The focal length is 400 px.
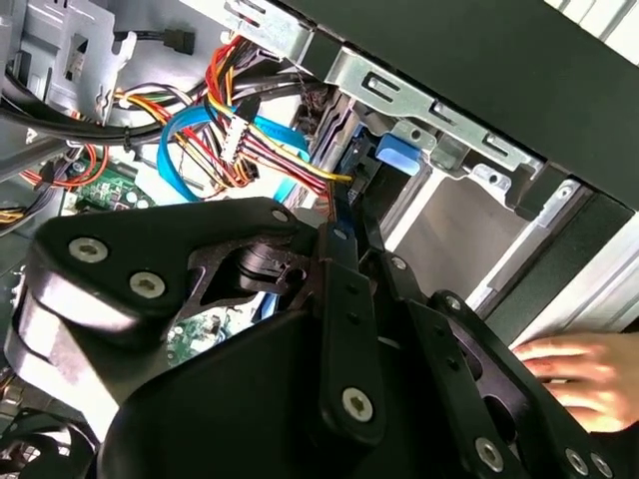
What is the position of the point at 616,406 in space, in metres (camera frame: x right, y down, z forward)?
(0.276, 0.156, 0.361)

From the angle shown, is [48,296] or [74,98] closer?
[48,296]

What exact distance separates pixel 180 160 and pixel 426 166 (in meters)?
0.207

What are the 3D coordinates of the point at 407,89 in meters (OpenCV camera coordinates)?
(0.029, -0.048, 0.127)

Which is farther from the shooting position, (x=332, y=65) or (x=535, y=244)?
(x=535, y=244)

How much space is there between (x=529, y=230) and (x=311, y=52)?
105 millimetres

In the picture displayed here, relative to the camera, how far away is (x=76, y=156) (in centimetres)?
27.4

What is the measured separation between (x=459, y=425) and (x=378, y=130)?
10.7 centimetres

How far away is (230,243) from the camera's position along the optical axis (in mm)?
95

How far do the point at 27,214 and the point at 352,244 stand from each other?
0.286 metres

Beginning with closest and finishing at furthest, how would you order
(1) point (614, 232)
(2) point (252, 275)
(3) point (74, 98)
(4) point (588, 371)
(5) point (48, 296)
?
1. (5) point (48, 296)
2. (2) point (252, 275)
3. (1) point (614, 232)
4. (3) point (74, 98)
5. (4) point (588, 371)

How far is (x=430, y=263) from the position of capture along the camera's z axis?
0.843 feet

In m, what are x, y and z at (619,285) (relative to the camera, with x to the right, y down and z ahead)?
(0.285, 0.046, 0.369)

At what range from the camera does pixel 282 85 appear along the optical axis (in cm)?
21.8

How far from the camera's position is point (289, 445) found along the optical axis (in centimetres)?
6.1

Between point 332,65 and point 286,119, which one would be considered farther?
point 286,119

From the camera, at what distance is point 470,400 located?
0.077 metres

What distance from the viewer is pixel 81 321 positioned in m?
0.067

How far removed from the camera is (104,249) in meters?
0.071

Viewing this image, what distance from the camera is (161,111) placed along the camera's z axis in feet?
0.727

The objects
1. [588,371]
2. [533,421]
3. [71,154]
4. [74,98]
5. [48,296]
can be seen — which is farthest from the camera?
[588,371]

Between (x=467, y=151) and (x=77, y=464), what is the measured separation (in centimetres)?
37.9

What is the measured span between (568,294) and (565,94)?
0.313 metres
